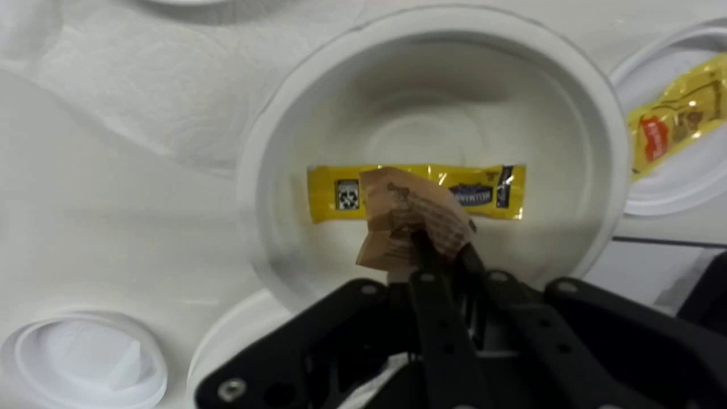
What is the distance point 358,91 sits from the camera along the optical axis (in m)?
0.182

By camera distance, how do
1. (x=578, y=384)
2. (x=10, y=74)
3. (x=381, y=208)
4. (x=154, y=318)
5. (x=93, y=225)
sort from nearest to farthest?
(x=578, y=384) < (x=381, y=208) < (x=10, y=74) < (x=93, y=225) < (x=154, y=318)

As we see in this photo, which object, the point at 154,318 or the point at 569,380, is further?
the point at 154,318

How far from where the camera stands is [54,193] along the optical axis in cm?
21.0

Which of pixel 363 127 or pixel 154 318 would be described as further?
pixel 154 318

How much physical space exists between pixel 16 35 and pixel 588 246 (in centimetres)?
25.7

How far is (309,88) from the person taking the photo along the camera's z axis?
15.5 cm

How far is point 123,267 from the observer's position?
0.234 meters

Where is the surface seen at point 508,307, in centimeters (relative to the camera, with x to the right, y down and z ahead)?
(3.7, 2.6, 10.7)

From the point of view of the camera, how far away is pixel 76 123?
19.3 centimetres

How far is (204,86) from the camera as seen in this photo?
182 millimetres

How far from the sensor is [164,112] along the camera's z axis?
7.31 inches

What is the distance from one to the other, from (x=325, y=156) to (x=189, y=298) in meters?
0.126

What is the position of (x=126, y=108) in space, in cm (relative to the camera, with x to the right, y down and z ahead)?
(-10.6, -4.4, 18.4)

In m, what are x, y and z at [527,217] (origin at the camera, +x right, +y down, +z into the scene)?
(0.079, 0.005, 0.204)

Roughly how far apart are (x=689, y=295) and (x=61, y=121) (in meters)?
0.360

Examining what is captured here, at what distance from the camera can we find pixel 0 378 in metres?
0.273

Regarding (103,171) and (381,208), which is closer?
(381,208)

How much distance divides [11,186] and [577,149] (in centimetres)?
27.0

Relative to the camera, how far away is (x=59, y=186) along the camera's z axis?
0.682 ft

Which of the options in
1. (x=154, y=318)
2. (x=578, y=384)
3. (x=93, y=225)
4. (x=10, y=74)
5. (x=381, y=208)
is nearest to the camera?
(x=578, y=384)

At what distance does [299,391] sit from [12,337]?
0.249m

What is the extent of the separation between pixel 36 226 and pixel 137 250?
0.167 ft
